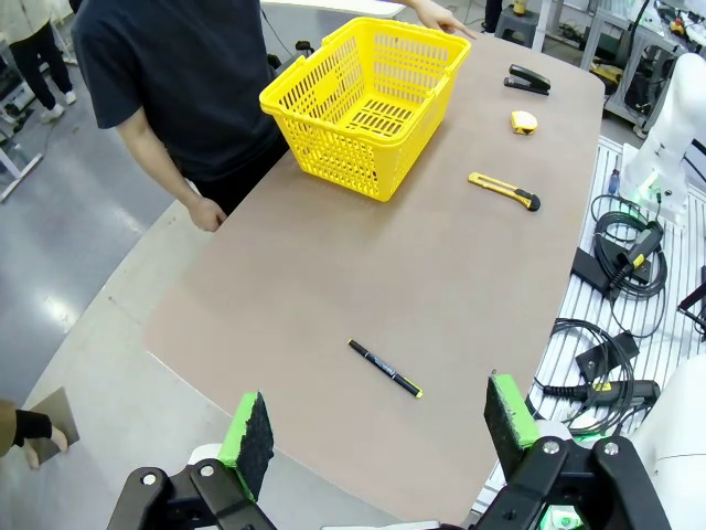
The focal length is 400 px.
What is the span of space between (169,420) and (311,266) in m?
1.128

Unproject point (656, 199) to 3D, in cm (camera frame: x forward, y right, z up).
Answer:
(80.6, 78.9, 18.2)

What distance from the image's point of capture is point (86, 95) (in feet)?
8.810

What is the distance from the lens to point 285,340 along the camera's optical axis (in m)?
0.600

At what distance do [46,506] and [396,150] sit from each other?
198.8 cm

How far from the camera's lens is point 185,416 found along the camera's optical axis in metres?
1.378

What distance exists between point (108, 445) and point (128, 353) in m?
0.414

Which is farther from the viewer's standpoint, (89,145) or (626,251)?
(89,145)

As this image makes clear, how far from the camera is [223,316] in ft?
2.055

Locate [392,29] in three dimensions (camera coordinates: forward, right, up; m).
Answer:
(0.708, 0.083, 0.488)

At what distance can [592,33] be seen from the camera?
1.623 meters

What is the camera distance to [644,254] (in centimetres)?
73.0

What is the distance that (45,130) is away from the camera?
2.522 metres

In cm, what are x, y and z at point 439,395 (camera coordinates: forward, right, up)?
(54.3, 12.6, -18.0)

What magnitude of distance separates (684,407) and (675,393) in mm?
24

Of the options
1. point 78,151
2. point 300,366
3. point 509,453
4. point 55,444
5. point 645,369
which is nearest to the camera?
point 509,453

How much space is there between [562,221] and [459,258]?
0.227 m

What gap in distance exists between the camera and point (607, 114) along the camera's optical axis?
2054mm

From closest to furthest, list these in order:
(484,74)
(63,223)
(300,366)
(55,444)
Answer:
(300,366) < (484,74) < (55,444) < (63,223)

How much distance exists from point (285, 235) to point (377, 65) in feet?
1.421

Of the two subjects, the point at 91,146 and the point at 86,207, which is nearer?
the point at 86,207

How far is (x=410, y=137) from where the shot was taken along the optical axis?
23.29 inches

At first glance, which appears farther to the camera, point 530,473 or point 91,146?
point 91,146
